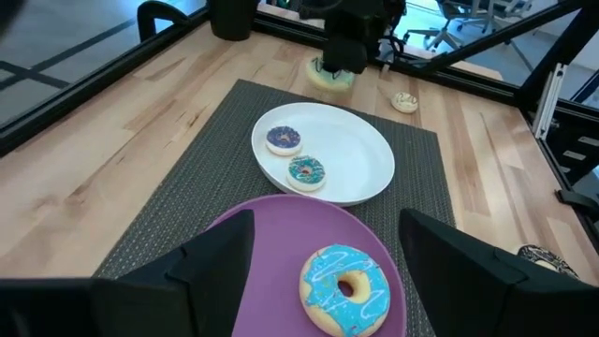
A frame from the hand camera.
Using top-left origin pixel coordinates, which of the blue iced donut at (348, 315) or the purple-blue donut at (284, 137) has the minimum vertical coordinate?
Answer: the purple-blue donut
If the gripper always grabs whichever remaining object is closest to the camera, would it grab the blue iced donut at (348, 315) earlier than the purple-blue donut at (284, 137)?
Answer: yes
